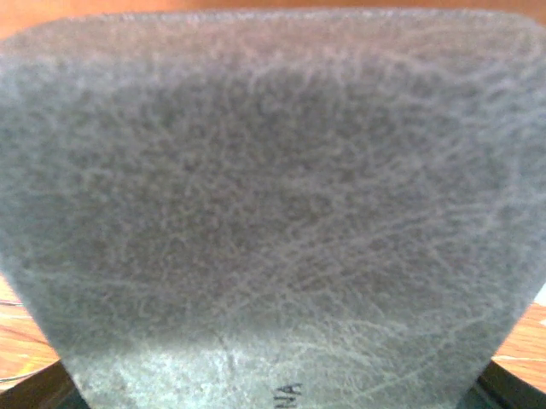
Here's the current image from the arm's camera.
The z-distance from the camera to pixel column 341, row 117 is 44 mm.
The z-distance from the camera to pixel column 302, row 166 is 46 mm.
The z-distance from the camera to pixel column 240, row 195 is 47 mm.
